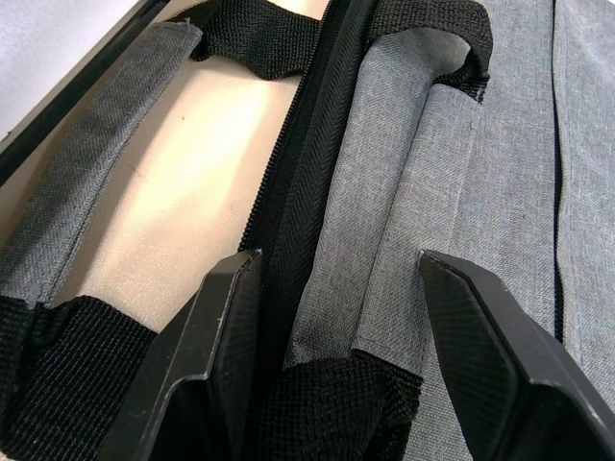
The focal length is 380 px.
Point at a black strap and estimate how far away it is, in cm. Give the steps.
Pixel: (259, 34)
Endpoints: (178, 16), (310, 52)
Apparent size = √((310 − 178)² + (52 − 16)²) = 137 px
Physical size ≈ 4.9 cm
Distance = focal length × physical size / apparent size = 380 × 4.9 / 137 = 13.6 cm
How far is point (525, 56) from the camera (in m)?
0.159
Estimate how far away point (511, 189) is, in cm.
12.7
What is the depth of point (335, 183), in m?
0.110
